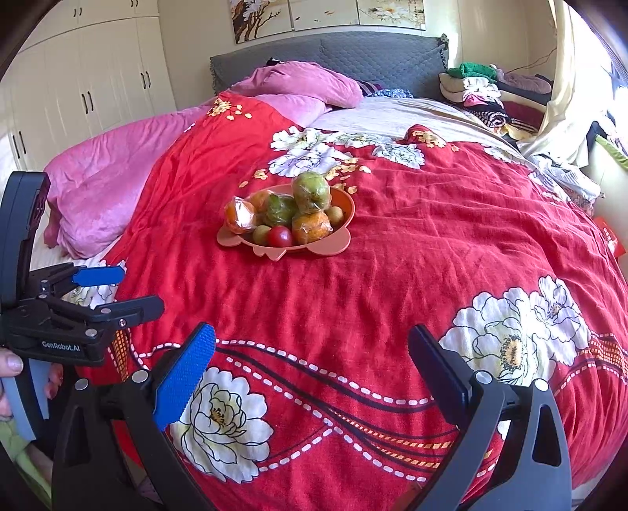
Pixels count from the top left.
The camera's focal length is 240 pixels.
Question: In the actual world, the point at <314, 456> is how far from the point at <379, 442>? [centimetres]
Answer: Estimated: 4cm.

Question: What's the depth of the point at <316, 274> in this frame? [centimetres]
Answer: Roughly 22cm.

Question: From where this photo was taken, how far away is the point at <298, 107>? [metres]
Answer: The depth is 0.65m.

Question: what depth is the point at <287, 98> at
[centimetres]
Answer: Estimated at 64cm.

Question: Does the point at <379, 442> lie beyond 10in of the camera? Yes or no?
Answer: No.

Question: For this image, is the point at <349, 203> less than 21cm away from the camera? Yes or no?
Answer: No.

